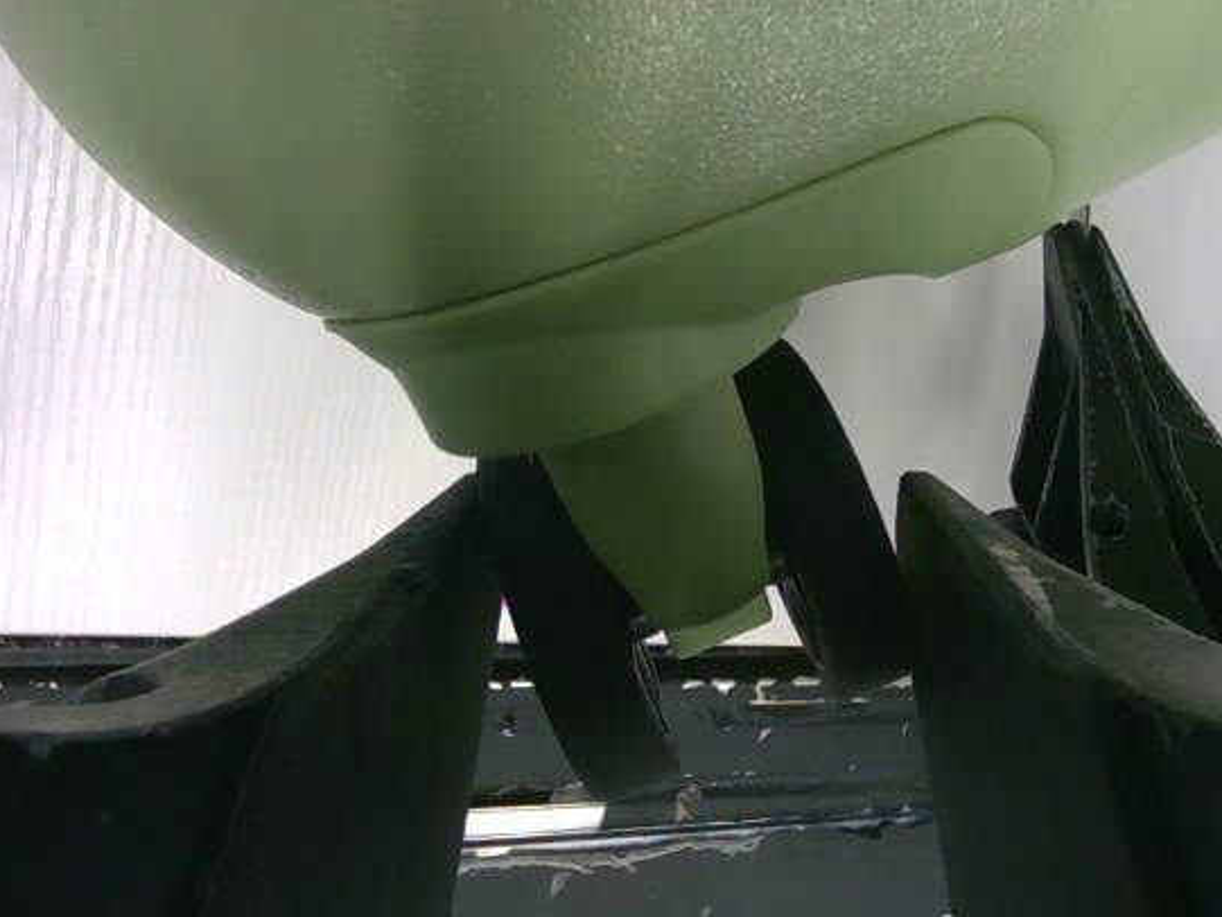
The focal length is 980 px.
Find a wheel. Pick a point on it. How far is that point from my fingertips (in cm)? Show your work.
Where the fingertips would meet: pixel (700, 500), depth ≈ 14.9 cm
Wheel: pixel (832, 513), depth ≈ 12.6 cm
Ahead = object depth - fingertip depth = 12.6 - 14.9 = -2.3 cm
Right of the fingertips ≈ 1.7 cm
Down from the fingertips ≈ -0.1 cm
Distance = sqrt(ahead^2 + right^2 + down^2) = sqrt((-2.3)^2 + 1.7^2 + (-0.1)^2) = 2.9 cm
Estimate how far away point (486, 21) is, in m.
0.077
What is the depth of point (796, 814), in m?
0.381
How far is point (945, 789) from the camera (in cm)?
12.1
